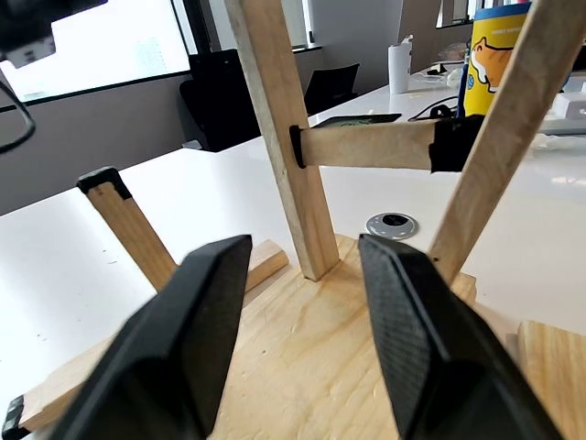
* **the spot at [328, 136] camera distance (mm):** 179
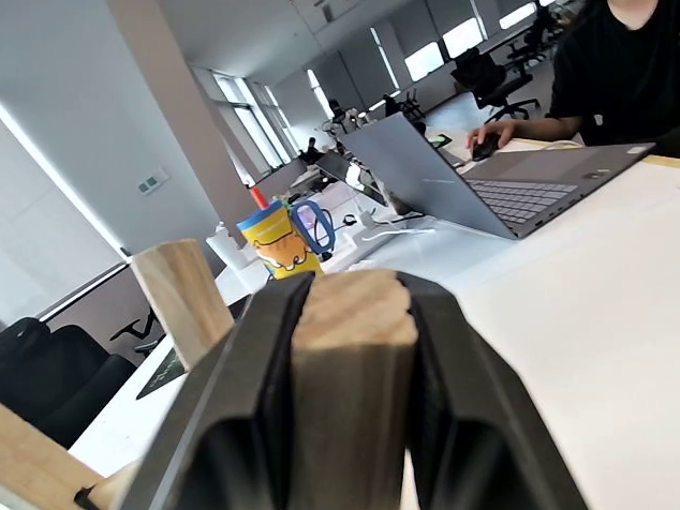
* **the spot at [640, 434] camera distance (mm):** 188
